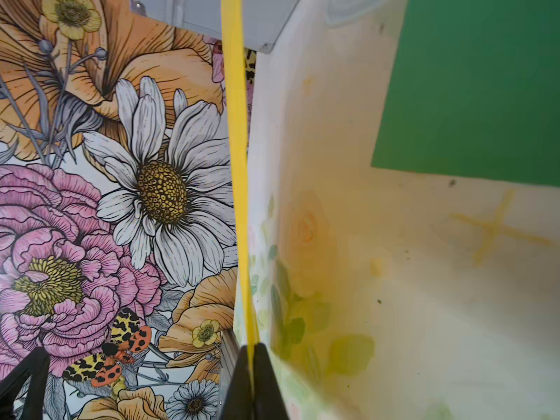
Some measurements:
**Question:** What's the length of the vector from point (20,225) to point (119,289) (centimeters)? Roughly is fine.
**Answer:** 17 cm

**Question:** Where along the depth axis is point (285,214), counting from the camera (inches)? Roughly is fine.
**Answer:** 10 in

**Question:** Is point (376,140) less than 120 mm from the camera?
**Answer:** no

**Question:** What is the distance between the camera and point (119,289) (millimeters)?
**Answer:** 377 mm

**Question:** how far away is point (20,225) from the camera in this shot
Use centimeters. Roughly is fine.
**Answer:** 30 cm

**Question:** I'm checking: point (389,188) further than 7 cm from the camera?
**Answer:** yes

